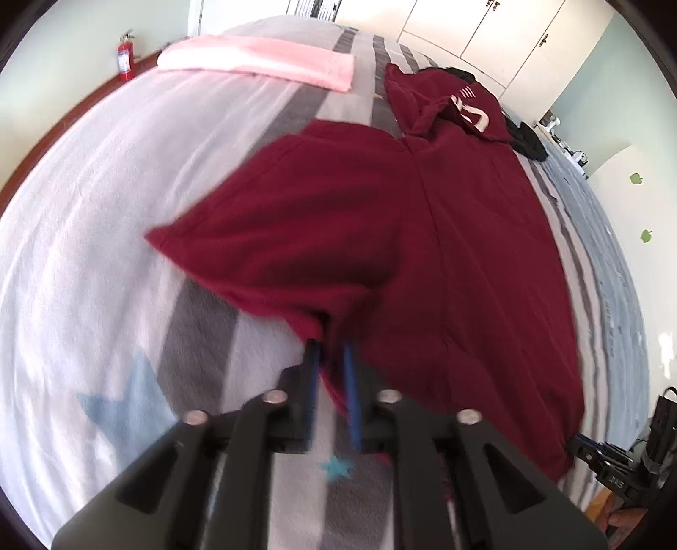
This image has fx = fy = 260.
Looking at this photo, what's the depth of the spot at (455, 130)? Roughly is fine.
31 cm
Looking at this photo, what's the depth of the black garment at (528, 141)? Roughly is fine.
47 cm
Looking at this photo, what's the depth of the folded pink cloth at (262, 63)? Roughly is fine.
27 cm
